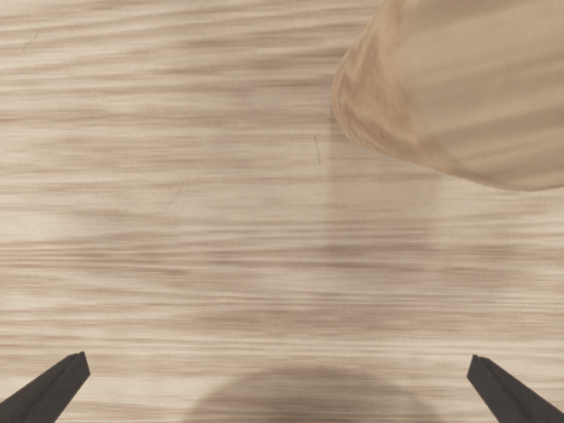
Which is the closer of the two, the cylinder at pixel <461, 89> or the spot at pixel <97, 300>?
the cylinder at pixel <461, 89>
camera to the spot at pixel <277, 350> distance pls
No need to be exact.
approx. 5 in
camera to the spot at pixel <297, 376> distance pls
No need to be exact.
approx. 5 in
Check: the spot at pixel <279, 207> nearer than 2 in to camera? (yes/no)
no
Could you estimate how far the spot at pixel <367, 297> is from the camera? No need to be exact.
approx. 4 in
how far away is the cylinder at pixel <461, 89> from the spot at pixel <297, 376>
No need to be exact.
approx. 5 in
